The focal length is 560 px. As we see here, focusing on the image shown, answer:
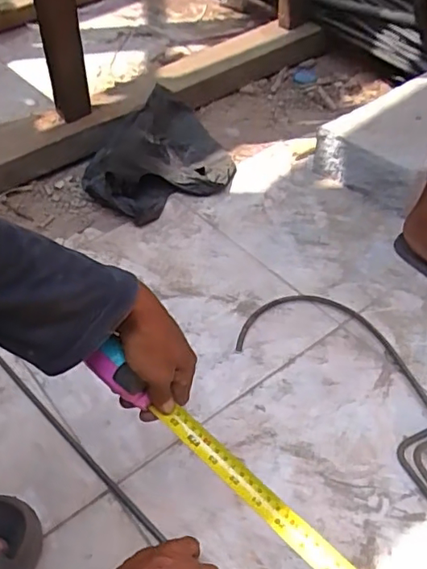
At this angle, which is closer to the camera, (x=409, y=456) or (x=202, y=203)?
(x=409, y=456)

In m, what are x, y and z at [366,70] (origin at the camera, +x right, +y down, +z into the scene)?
(0.338, -0.480, 1.314)

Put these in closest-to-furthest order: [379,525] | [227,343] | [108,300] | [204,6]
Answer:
[108,300] → [379,525] → [227,343] → [204,6]

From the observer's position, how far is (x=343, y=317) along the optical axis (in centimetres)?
83.9

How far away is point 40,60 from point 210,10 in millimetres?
539

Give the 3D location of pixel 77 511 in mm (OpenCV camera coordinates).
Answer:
(-160, 269, 636)

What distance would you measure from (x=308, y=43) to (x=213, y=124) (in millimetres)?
333

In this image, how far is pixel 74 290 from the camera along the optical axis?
407mm

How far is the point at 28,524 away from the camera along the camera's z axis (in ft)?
1.921

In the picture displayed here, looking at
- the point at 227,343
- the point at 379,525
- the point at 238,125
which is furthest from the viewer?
the point at 238,125

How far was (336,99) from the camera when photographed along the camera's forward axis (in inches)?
51.75

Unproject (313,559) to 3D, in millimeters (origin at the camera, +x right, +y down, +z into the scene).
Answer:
(79, 219, 446)

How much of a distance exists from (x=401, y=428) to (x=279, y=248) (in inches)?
13.89

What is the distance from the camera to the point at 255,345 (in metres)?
0.801

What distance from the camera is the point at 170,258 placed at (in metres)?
0.934

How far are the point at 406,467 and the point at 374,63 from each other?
0.960 meters

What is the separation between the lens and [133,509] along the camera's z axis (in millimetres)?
641

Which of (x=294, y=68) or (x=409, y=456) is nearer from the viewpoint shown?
(x=409, y=456)

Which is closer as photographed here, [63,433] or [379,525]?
[379,525]

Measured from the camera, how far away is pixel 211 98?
1.276 metres

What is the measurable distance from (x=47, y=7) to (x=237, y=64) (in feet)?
1.591

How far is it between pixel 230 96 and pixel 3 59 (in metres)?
0.704

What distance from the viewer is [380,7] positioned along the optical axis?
1.295 m
